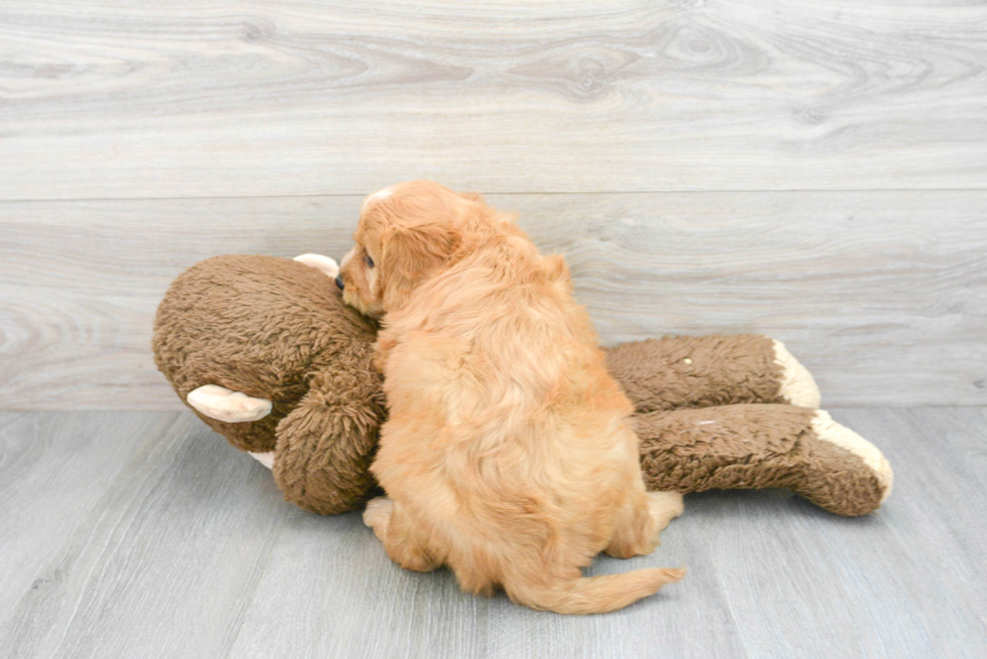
Where along the depth axis is the golden puppy at column 498, row 410, counting from the camera? Report lengths in inches.
Answer:
Looks like 23.0 inches.
How far into the scene is the stuffed animal toy at column 334, row 395, counting from the camera? Report lengths in inches.
Answer:
Around 25.8 inches.
Would you say the point at column 660, row 238 lies more than 60 inches from where the camera is?
Answer:
No
Tell me the distance between the camera and the point at column 575, row 8. Report lengths in inches.
Answer:
Looks like 27.4 inches.
Please estimate how far the golden puppy at column 498, row 410 lies from the stuffed animal toy at column 334, row 395. Report lengths in inches.
Answer:
Approximately 5.3 inches.
Tell me if the point at column 32, row 308 is beyond 44 inches from the camera.
Answer:
No
Give me the depth of the point at column 14, row 160. Report lengths in inches.
Answer:
29.7 inches from the camera.
